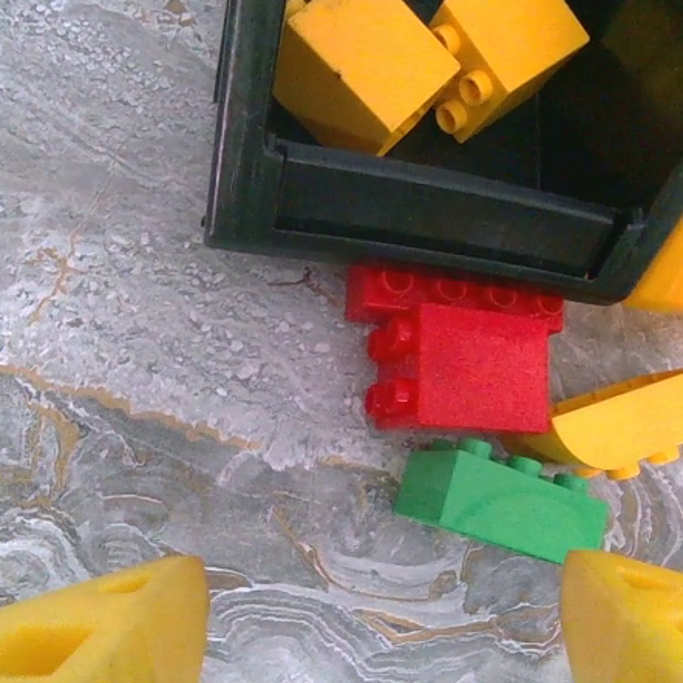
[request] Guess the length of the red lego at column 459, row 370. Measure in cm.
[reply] 4.7cm
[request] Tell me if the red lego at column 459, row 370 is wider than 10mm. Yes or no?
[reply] Yes
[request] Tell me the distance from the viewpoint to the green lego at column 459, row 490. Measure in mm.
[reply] 151mm
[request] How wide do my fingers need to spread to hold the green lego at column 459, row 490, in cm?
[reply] 2.4cm
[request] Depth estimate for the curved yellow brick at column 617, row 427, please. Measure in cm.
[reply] 16.9cm
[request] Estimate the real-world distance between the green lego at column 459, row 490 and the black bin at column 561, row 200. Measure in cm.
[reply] 7.9cm
